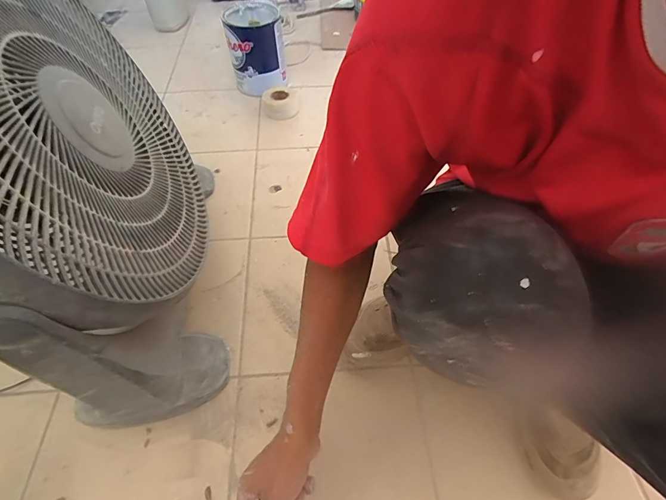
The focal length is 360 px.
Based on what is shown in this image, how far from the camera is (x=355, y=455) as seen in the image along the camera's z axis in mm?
561

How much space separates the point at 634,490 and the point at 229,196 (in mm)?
923

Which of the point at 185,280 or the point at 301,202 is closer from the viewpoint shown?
the point at 301,202

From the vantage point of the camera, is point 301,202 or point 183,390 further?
point 183,390

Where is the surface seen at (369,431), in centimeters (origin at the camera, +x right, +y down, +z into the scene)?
(5.9, 29.2, 58.1)

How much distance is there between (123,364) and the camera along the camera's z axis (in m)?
0.443

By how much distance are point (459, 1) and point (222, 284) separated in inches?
25.98

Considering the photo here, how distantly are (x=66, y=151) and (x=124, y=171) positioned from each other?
0.087 metres

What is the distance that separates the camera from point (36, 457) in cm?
56.1

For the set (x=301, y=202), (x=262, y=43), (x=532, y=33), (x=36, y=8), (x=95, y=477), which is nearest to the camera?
(x=532, y=33)

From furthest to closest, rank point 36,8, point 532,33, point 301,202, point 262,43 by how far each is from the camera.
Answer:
point 262,43
point 36,8
point 301,202
point 532,33

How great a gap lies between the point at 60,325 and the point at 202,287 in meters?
0.372

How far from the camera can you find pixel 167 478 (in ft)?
1.776

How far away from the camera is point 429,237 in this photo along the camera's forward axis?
0.856 ft

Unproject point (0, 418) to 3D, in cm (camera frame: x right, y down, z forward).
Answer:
(-54.6, 27.7, 59.4)

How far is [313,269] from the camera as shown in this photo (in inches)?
17.23

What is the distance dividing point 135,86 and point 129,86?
0.022 metres

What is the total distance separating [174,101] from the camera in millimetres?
1127

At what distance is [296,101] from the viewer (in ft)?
3.473

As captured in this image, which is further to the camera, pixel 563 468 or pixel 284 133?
pixel 284 133

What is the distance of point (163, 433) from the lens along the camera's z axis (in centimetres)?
57.7

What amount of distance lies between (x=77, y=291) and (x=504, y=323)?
0.379m

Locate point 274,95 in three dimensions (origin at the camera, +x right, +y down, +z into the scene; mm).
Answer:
(-168, -442, 1039)
